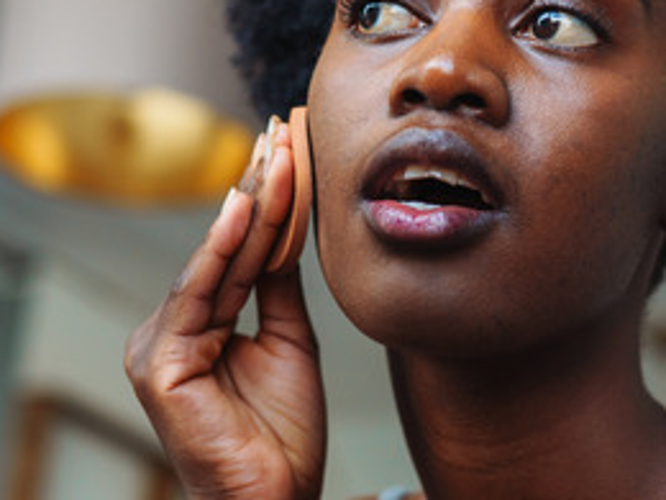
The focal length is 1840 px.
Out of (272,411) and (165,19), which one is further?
(165,19)

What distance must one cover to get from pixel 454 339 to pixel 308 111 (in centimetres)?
16

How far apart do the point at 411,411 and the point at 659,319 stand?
17.7ft

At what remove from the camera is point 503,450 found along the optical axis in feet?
2.96

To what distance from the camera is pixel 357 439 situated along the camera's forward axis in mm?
7604

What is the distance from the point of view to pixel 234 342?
37.1 inches

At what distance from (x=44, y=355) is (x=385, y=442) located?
5.19 ft

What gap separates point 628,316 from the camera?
0.91m

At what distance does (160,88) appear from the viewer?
10.6ft

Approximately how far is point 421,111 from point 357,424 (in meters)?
6.71

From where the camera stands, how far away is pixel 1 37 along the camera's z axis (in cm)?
345

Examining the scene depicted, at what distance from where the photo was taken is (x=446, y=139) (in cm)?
81

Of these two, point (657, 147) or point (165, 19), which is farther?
point (165, 19)

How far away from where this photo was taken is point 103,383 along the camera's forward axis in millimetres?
6694

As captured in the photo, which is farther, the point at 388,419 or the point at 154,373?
the point at 388,419

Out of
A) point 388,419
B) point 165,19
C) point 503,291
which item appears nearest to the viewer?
point 503,291

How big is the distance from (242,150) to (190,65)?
420mm

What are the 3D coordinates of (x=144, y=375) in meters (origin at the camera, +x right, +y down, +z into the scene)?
(-0.09, 0.06, 0.92)

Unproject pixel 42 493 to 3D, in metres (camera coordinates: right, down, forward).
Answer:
(-0.98, 0.82, 6.21)

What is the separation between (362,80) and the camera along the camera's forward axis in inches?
34.5

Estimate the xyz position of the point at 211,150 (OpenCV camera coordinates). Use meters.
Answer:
(-0.24, -0.19, 3.61)

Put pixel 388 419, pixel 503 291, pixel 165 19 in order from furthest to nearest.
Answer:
pixel 388 419
pixel 165 19
pixel 503 291

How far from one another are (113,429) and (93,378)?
22 centimetres
